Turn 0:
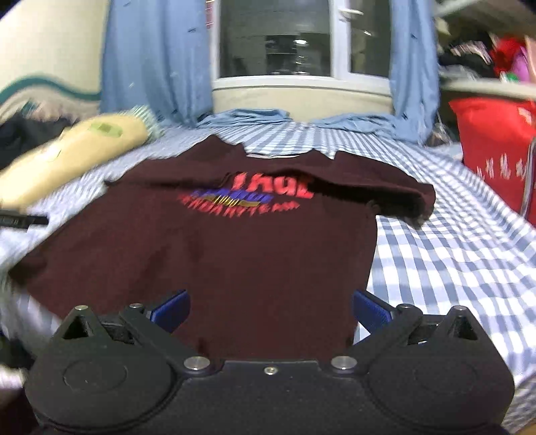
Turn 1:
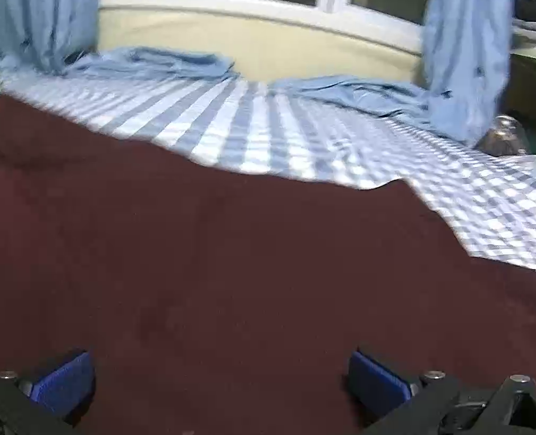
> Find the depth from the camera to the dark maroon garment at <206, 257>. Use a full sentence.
The camera's distance to the dark maroon garment at <206, 257> comes out to 244 millimetres.
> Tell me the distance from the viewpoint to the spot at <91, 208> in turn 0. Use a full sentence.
The distance from the camera to the spot at <91, 208> in turn 0 is 376 millimetres.
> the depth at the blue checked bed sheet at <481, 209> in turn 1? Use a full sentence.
The photo places the blue checked bed sheet at <481, 209> in turn 1 at a depth of 507 millimetres.
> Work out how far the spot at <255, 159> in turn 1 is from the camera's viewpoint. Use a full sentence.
From where the picture was taken, the spot at <255, 159> in turn 1 is about 498 millimetres away.
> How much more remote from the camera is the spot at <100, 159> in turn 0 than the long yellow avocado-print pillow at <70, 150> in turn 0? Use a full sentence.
From the viewpoint, the spot at <100, 159> in turn 0 is farther than the long yellow avocado-print pillow at <70, 150> in turn 0 by approximately 135 millimetres.
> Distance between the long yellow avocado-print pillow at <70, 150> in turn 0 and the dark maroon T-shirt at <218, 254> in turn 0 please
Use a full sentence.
Between the long yellow avocado-print pillow at <70, 150> in turn 0 and the dark maroon T-shirt at <218, 254> in turn 0, the distance is 744 millimetres.
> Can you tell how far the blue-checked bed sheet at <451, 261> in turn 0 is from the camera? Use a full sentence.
From where the picture was taken, the blue-checked bed sheet at <451, 261> in turn 0 is about 266 millimetres away.
